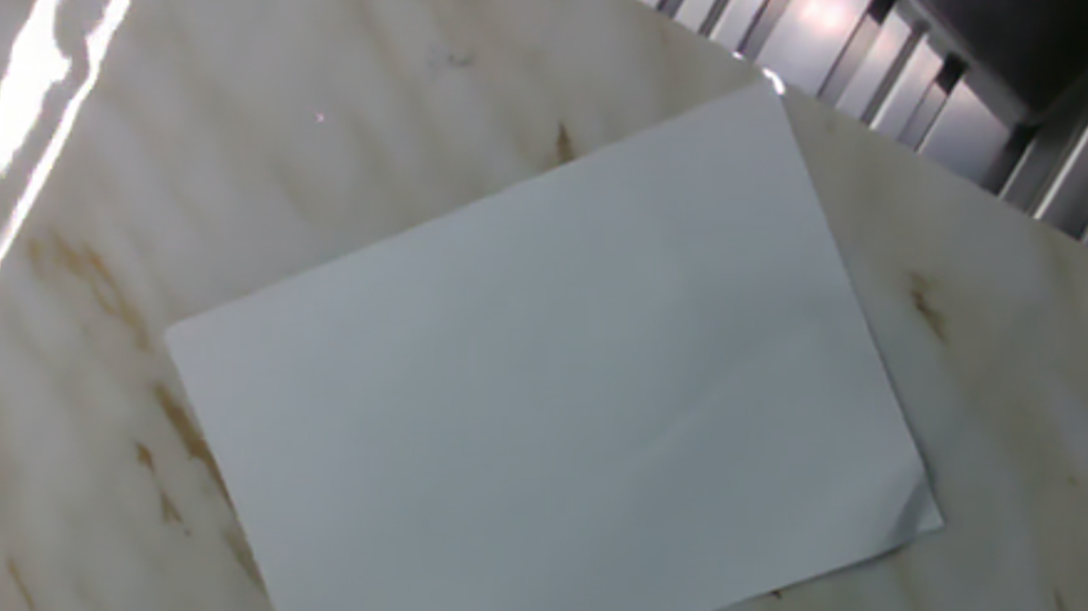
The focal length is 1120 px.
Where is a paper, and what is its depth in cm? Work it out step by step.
Position in the image: (552, 416)
Edge pixels: (252, 542), (855, 304)
Size in pixels = sqrt((855 - 252)^2 + (542 - 304)^2) = 648 px
Physical size: about 29.4 cm
Distance = focal length * physical size / size in pixels = 1120 * 29.4 / 648 = 50.8 cm
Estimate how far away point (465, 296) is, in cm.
50.6
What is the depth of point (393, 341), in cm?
51.0
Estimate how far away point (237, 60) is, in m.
0.509
